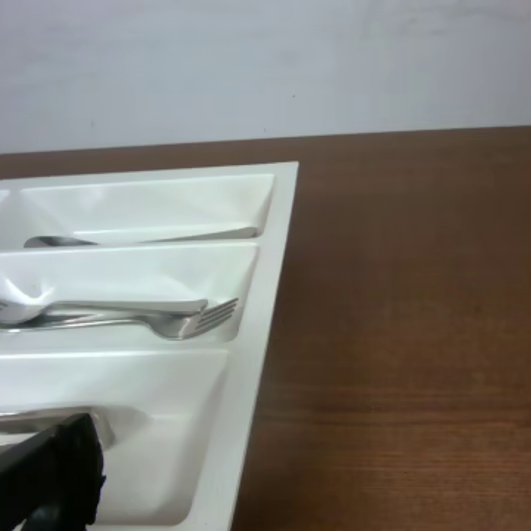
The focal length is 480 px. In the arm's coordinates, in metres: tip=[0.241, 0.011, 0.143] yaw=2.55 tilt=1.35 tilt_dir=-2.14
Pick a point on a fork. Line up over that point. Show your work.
Fork: pixel (6, 311)
Going straight down, the gripper lands: below the picture
Offset right in the picture ~ -0.266 m
Offset up in the picture ~ 0.215 m
Picture right, in the arm's axes = (cos(yaw), sin(yaw)) = (cos(2.55), sin(2.55)) = (-0.830, 0.558)
Picture up, in the arm's axes = (-sin(yaw), cos(yaw)) = (-0.558, -0.830)
Move = offset right * picture right + offset up * picture up = -0.266 * (-0.830, 0.558) + 0.215 * (-0.558, -0.830) = (0.101, -0.327) m
Goal = tip + move = (0.241, 0.011) + (0.101, -0.327) = (0.342, -0.316) m
Length of the move = sqrt(0.101**2 + (-0.327)**2) = 0.342 m
Lined up to begin with (within 0.02 m)? 0.342 >= 0.02, so no
